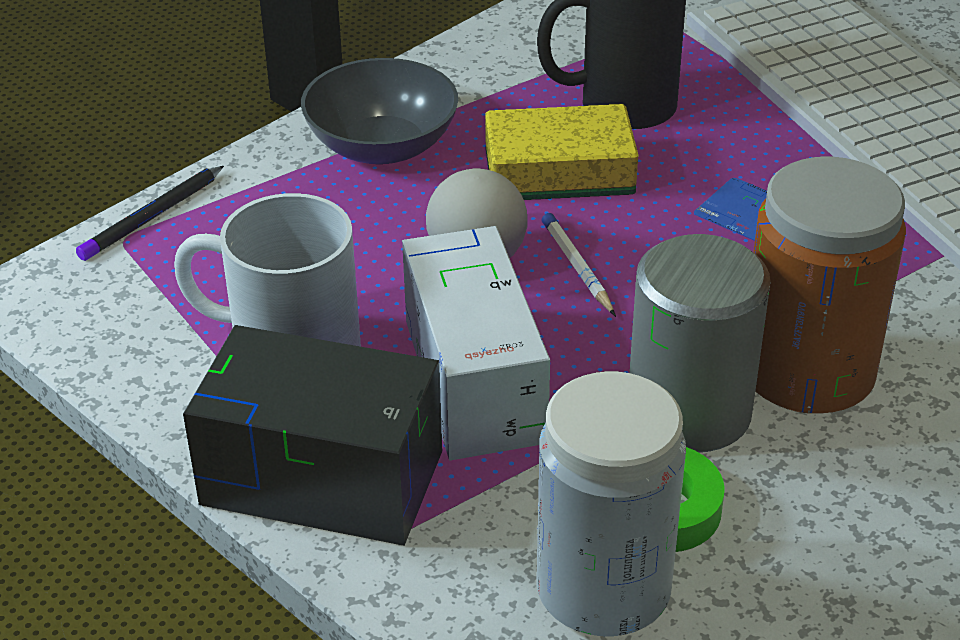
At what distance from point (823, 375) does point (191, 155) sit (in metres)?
1.970

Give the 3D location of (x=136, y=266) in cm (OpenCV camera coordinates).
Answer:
(-22.9, -3.6, 109.0)

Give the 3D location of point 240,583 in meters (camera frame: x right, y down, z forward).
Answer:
(-0.301, 0.331, 2.054)

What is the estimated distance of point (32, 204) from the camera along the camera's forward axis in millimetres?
2666

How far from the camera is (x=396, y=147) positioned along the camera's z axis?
1136 mm

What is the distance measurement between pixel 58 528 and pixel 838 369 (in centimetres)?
142.3

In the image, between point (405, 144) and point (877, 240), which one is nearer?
point (877, 240)

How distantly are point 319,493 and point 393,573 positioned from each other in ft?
0.194

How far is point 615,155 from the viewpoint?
44.27 inches

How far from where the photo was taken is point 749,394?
93.8 cm

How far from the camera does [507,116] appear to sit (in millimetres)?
1161

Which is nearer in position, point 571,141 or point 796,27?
point 571,141

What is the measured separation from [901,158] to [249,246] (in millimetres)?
468

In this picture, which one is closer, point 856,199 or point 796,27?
point 856,199

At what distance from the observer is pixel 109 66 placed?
9.799 feet

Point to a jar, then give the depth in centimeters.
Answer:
(827, 281), 90.4 centimeters

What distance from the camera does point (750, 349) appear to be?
910 mm

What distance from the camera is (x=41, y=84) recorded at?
9.653ft

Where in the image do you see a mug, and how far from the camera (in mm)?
(282, 246), 1012 mm
